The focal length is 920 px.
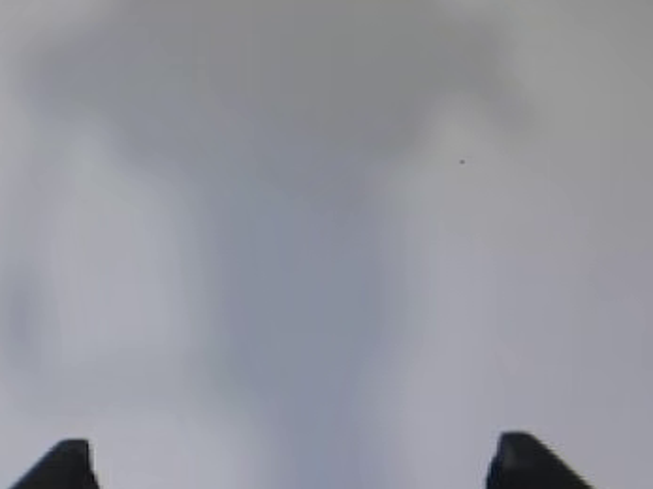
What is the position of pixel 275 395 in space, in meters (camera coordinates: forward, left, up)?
(0.334, 0.019, -0.055)

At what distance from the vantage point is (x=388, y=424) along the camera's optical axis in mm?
341

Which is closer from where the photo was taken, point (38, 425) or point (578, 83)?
point (38, 425)

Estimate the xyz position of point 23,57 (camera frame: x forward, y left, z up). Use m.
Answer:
(0.321, 0.105, 0.065)

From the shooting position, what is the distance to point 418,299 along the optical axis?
343 mm

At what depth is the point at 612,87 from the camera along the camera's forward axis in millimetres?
356

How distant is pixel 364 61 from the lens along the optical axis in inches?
13.42

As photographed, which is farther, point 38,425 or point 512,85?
point 512,85

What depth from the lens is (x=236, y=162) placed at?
0.333 m

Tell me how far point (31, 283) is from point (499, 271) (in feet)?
0.560

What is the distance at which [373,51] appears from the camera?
341 millimetres

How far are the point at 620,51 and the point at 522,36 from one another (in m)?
0.039

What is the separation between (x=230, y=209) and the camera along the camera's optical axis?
0.332m

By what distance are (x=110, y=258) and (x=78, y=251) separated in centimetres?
1.1

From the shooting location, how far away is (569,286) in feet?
1.157

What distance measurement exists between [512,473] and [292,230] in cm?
23.6

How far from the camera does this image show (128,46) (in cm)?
32.7

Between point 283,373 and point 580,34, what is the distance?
0.169 meters

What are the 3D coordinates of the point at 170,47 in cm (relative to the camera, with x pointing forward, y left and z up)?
(32.9, 5.6, 7.0)

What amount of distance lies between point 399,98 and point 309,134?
1.43 inches
